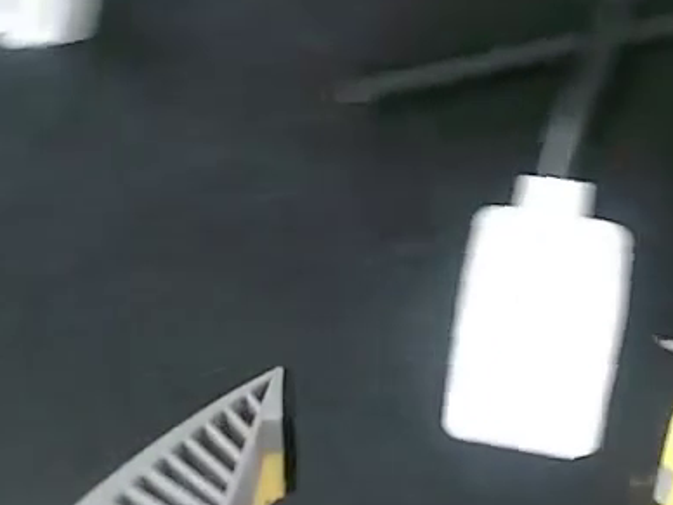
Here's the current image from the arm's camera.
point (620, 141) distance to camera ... 16.9 centimeters
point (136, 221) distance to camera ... 18.8 centimeters
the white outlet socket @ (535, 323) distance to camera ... 15.6 centimeters
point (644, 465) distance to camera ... 17.4 centimeters
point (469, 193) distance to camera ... 17.5 centimeters
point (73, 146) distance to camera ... 18.9 centimeters
